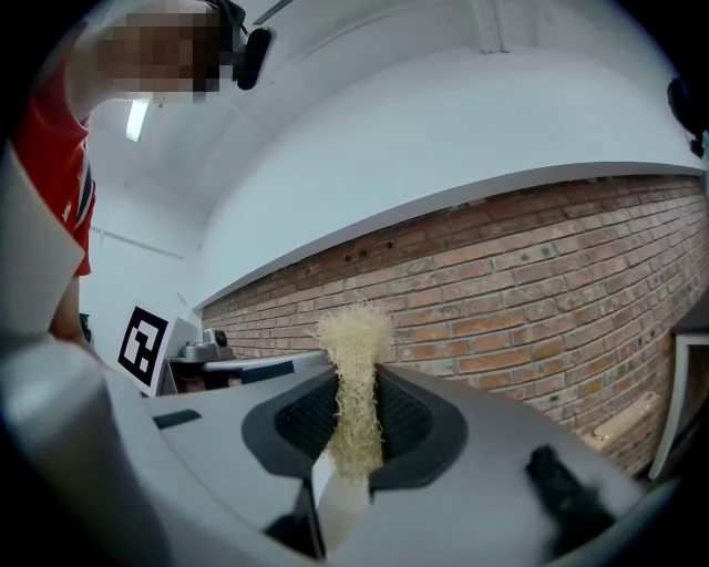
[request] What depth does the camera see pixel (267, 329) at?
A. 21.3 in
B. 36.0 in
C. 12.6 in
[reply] B
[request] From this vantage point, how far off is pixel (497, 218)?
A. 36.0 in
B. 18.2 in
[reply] B
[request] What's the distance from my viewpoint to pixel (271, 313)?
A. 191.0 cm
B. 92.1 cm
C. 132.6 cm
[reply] B
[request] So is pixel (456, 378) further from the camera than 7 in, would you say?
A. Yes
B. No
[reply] A
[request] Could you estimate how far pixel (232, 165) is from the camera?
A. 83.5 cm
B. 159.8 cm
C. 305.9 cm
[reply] B
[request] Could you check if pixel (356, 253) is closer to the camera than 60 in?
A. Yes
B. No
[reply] A
